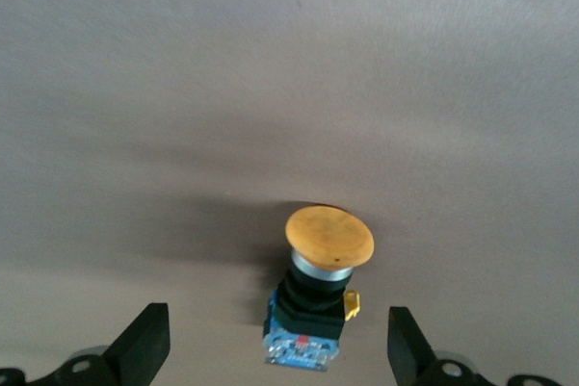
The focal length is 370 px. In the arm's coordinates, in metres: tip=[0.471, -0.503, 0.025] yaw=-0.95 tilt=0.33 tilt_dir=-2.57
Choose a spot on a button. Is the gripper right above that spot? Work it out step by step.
Button: pixel (314, 287)
Where the gripper would land: (280, 312)
Offset right in the picture ~ 0.016 m
Offset up in the picture ~ 0.018 m
Picture right, in the arm's axes = (cos(yaw), sin(yaw)) = (cos(-0.95), sin(-0.95)) = (0.582, -0.813)
Picture up, in the arm's axes = (-sin(yaw), cos(yaw)) = (0.813, 0.582)
Move = offset right * picture right + offset up * picture up = 0.016 * (0.582, -0.813) + 0.018 * (0.813, 0.582) = (0.024, -0.003) m
New position = tip + move = (0.471, -0.503) + (0.024, -0.003) = (0.495, -0.506) m
Length of the move = sqrt(0.024**2 + (-0.003)**2) = 0.024 m
Lined up (within 0.02 m)? 0.024 >= 0.02, so no
